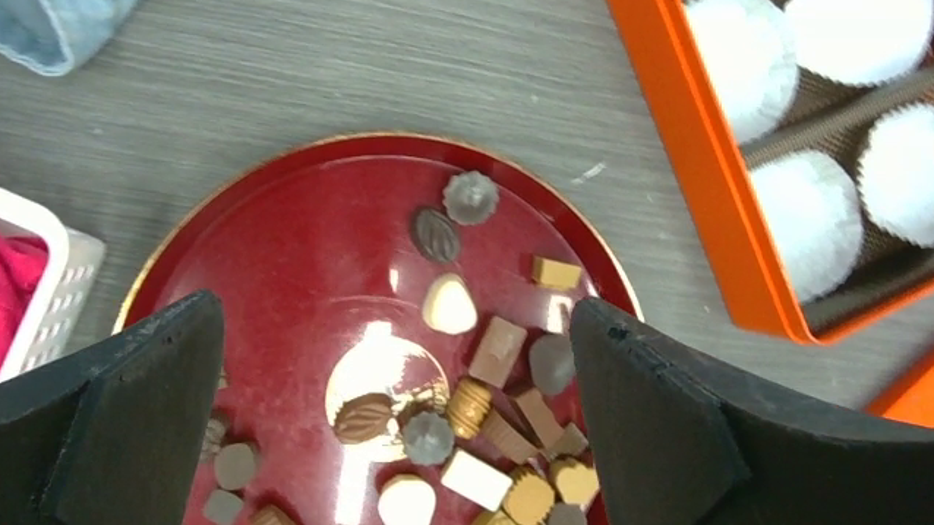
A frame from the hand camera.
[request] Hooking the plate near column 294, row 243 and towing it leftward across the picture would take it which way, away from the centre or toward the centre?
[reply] away from the centre
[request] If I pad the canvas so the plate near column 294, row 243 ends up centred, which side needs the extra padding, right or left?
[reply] left
